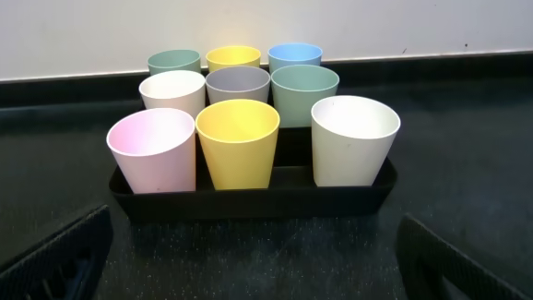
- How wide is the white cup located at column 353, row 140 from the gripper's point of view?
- About 6.7 cm
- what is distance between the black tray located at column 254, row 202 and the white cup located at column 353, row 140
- About 10.3 cm
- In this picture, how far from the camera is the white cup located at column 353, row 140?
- About 24.4 cm
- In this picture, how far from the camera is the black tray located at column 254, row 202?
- About 27.5 cm
